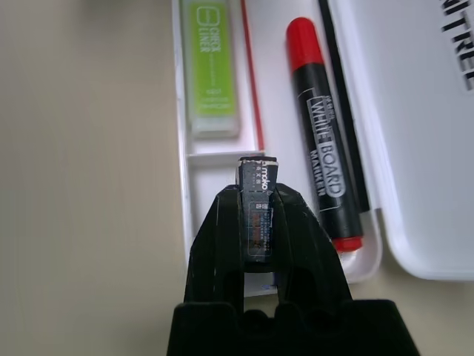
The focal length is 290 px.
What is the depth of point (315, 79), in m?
0.146
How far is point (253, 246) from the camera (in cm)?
10.6
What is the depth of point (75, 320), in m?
0.122
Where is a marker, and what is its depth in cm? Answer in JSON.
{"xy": [338, 214], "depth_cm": 13.1}
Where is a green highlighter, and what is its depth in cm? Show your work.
Pixel: (211, 99)
Opposite edges: (185, 69), (233, 66)
Apparent size = √((233 - 185)² + (69 - 66)²) = 48 px
Actual size ≈ 2.4 cm
Distance = focal length · actual size / apparent size = 290 · 2.4 / 48 = 14.5 cm
